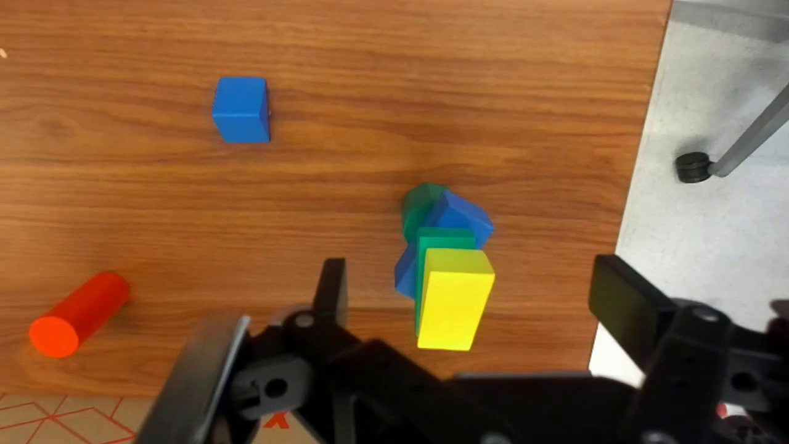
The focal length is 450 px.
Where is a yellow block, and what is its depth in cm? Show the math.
Location: (458, 270)
Edges: (422, 296), (486, 302)
Span in the image = sqrt((486 - 422)**2 + (302 - 296)**2) = 64 px
Real span ~ 3.2 cm
Depth = focal length * real span / span in the image = 450 * 3.2 / 64 = 22.5 cm
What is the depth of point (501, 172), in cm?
31.5
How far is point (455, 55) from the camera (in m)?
0.29
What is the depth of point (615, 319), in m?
0.14
